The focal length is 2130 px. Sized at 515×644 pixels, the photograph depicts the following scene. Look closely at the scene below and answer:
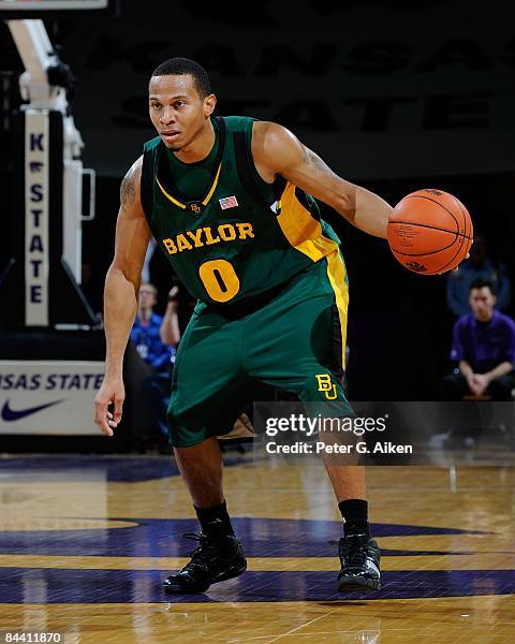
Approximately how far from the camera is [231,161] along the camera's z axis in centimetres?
749

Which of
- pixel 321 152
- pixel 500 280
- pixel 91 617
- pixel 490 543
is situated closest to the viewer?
pixel 91 617

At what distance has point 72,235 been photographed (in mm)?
18482

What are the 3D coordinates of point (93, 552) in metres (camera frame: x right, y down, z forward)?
(-0.69, 0.96, 8.93)

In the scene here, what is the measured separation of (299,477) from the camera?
14524 millimetres

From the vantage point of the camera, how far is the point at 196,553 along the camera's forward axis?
764 centimetres

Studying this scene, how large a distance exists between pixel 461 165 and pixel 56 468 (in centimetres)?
947

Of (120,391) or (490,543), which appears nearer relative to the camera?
(120,391)

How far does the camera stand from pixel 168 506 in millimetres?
11719

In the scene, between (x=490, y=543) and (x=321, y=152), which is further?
(x=321, y=152)

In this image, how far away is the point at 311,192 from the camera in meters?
7.40

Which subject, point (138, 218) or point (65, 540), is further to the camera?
point (65, 540)

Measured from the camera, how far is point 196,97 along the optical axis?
7345 millimetres

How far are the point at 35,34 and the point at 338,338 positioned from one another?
10.5 m

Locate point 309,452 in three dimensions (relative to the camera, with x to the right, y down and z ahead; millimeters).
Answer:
(421, 1055, 17255)

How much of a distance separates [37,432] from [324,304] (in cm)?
1012

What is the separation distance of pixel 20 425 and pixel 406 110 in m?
8.77

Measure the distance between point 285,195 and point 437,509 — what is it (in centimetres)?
419

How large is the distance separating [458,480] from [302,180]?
274 inches

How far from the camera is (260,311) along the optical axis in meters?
7.55

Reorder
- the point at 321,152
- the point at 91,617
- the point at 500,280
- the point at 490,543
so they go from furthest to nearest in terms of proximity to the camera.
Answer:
the point at 321,152, the point at 500,280, the point at 490,543, the point at 91,617

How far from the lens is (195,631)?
626 centimetres

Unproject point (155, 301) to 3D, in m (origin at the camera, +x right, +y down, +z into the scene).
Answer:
(-0.93, -0.19, 19.46)
